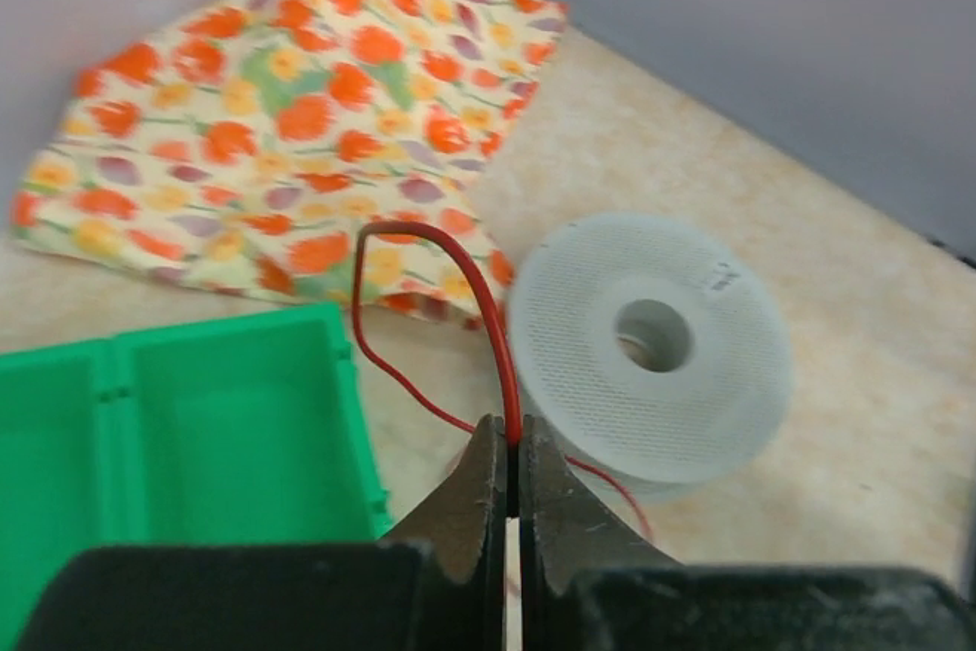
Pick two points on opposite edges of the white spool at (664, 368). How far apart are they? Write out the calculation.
True size ≈ 19.6 cm
Edge pixels: (552, 235), (744, 463)
Size in pixels = √((744 - 552)² + (463 - 235)²) = 298 px
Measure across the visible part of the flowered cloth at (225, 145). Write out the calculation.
True size ≈ 33.2 cm
Edge pixels: (49, 145), (499, 145)
Size in pixels = 499 - 49 = 450 px
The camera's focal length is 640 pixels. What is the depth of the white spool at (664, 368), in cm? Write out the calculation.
Distance from the camera = focal length · true size / size in pixels = 640 · 19.6 / 298 = 42.1 cm
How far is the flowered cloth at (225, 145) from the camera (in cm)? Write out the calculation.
Distance from the camera = focal length · true size / size in pixels = 640 · 33.2 / 450 = 47.2 cm
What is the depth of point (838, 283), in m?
0.57
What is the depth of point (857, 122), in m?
0.65
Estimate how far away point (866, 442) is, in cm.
50.6
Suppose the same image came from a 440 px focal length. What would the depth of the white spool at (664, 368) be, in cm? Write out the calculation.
Distance from the camera = focal length · true size / size in pixels = 440 · 19.6 / 298 = 28.9 cm
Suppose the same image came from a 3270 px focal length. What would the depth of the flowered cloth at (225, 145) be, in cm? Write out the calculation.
Distance from the camera = focal length · true size / size in pixels = 3270 · 33.2 / 450 = 241.3 cm
